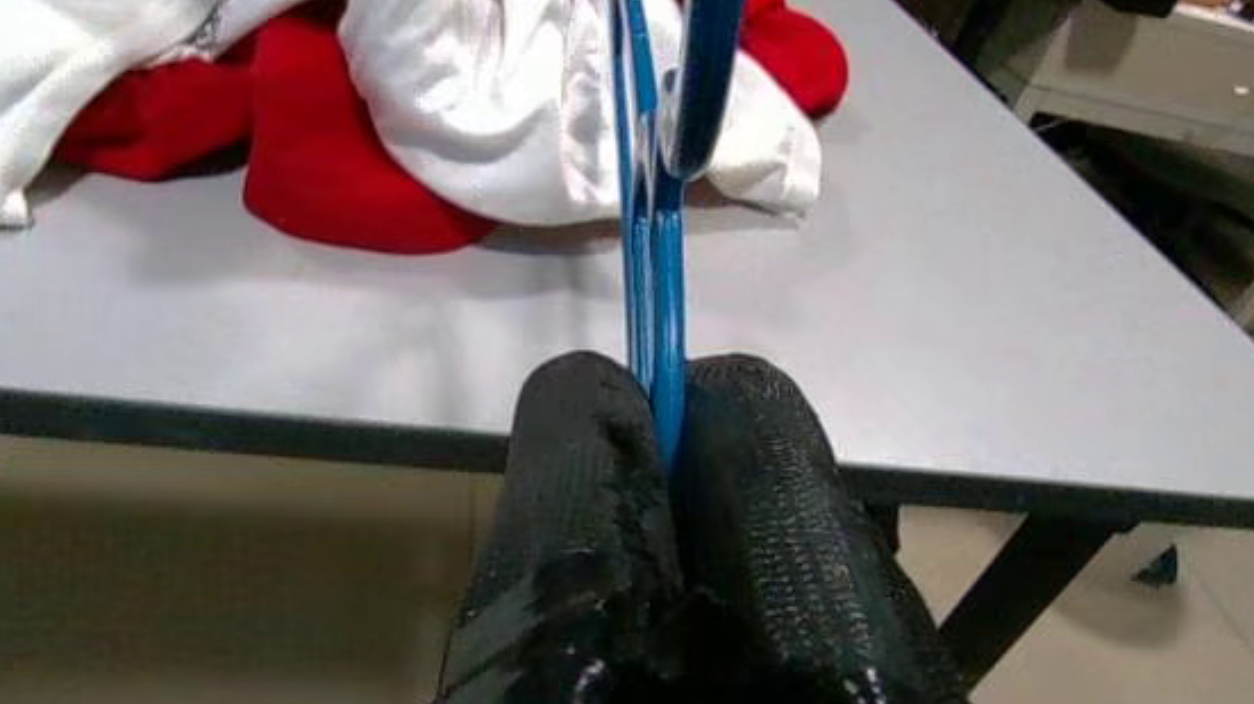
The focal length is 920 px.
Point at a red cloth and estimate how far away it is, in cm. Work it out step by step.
Position in the image: (325, 180)
Edges: (255, 58), (397, 252)
Size in the image = sqrt((397 - 255)**2 + (252 - 58)**2) = 240 px
Physical size ~ 7.1 cm
Depth = focal length * physical size / size in the image = 920 * 7.1 / 240 = 27.2 cm
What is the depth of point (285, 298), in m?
0.248
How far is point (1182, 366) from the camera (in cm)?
35.5
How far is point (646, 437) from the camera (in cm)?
7.5
